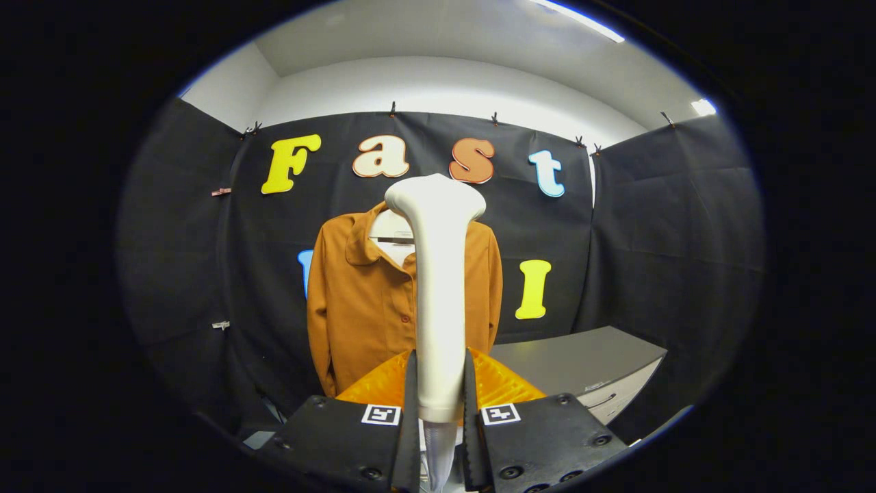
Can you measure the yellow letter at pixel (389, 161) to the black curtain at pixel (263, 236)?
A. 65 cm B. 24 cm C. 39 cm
A. 65 cm

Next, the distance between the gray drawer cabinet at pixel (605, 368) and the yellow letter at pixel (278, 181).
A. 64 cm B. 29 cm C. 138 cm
C. 138 cm

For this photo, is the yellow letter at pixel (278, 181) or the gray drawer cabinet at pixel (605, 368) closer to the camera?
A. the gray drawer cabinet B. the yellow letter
A. the gray drawer cabinet

